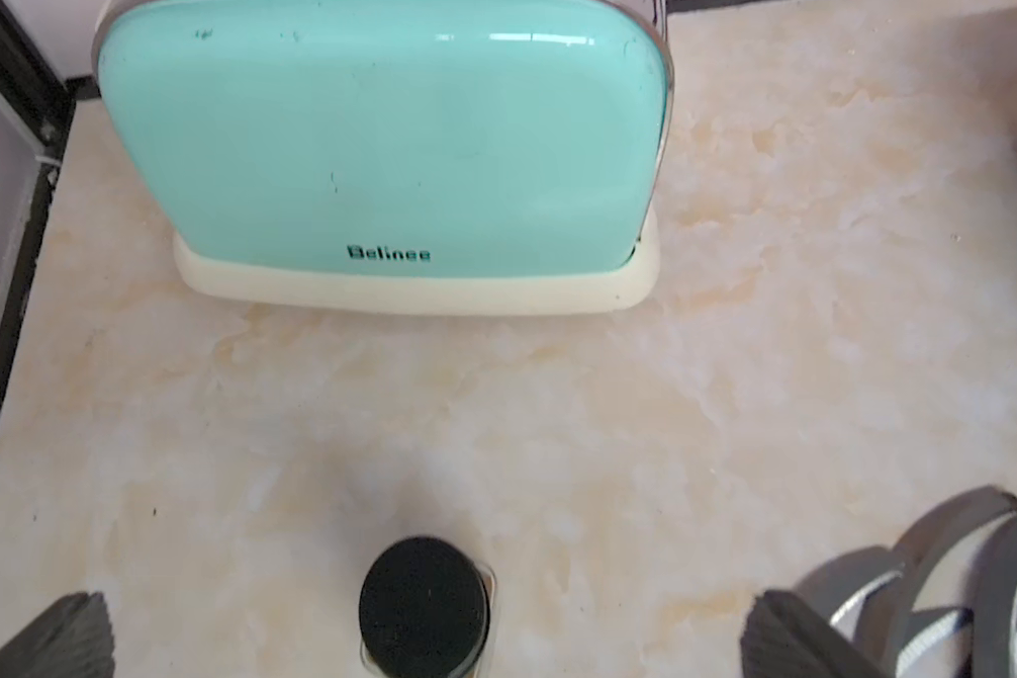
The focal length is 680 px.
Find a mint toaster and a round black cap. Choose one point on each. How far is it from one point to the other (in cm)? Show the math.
Mint toaster: at (392, 131), depth ≈ 26.9 cm
Round black cap: at (426, 602), depth ≈ 21.9 cm
Difference in the image plane ≈ 15.1 cm
Depth difference = 26.9 − 21.9 = 5.0 cm
Total distance = √(difference in the image plane² + depth difference²) = √(15.1² + 5.0²) = 15.9 cm
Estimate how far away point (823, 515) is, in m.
0.317
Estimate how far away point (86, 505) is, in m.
0.351
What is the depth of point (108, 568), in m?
0.334
